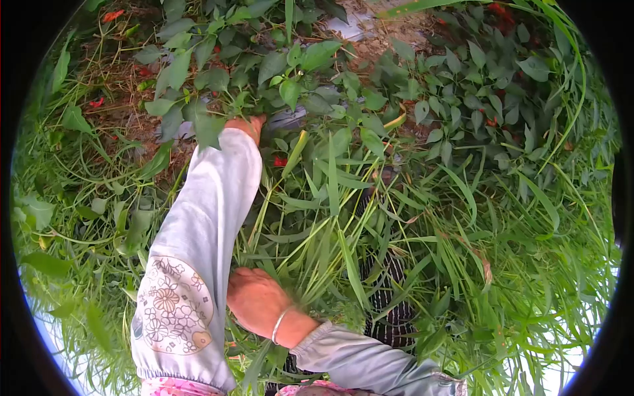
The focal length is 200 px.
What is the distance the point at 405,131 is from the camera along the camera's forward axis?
48.6 centimetres

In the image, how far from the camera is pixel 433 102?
0.29 meters

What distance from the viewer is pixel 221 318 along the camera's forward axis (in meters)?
0.15

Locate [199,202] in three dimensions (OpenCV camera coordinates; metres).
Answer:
(-0.135, 0.005, 0.199)

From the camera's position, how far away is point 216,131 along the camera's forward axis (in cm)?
22.7

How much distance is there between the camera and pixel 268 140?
41.7cm

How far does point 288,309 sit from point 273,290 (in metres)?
0.03

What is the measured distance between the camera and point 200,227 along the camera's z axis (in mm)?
185

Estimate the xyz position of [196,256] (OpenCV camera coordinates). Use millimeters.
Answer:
(-117, 56, 162)

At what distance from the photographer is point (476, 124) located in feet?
0.84

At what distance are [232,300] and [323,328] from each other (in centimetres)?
12.3

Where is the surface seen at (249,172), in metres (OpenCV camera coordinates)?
(-0.110, -0.041, 0.303)

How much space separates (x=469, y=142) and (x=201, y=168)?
53.7 centimetres

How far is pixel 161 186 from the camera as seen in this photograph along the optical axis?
0.47 meters

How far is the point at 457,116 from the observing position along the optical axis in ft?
0.90

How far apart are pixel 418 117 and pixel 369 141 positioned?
0.14 m

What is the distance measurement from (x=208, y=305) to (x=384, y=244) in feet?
1.08

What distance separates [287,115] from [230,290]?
1.252 ft
